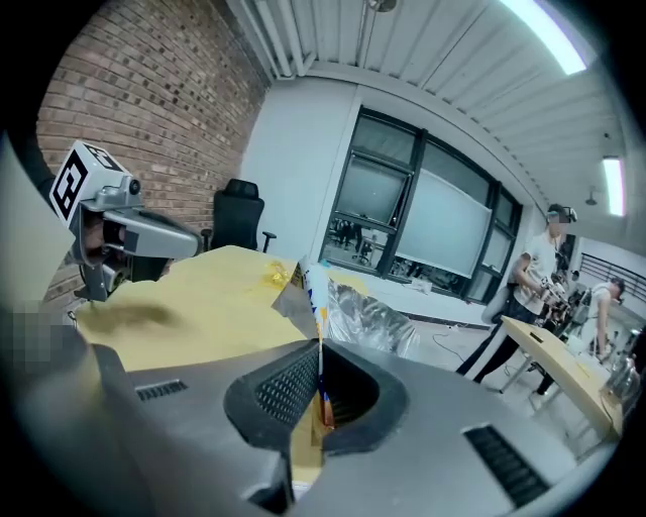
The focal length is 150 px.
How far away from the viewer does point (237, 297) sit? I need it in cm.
31

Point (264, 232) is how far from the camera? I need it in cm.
145

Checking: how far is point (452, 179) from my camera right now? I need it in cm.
171

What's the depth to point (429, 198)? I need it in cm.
178

